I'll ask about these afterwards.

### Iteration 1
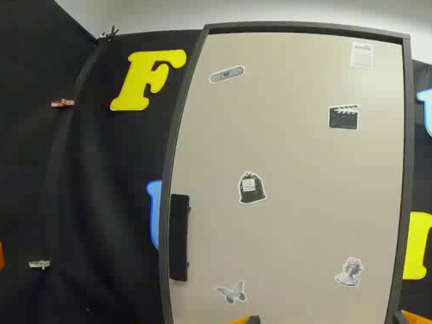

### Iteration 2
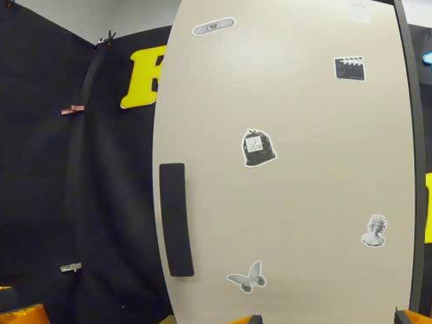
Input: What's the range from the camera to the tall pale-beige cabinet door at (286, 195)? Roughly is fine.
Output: Roughly 316 millimeters.
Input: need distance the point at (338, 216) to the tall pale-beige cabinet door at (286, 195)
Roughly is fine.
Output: Roughly 73 millimeters.
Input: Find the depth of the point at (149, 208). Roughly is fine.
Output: Roughly 995 millimeters.
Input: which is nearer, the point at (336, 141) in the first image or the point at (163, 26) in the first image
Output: The point at (336, 141) in the first image.
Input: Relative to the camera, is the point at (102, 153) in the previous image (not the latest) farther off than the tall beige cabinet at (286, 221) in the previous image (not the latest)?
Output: Yep.
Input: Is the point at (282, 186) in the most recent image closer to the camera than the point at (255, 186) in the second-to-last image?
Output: Yep.
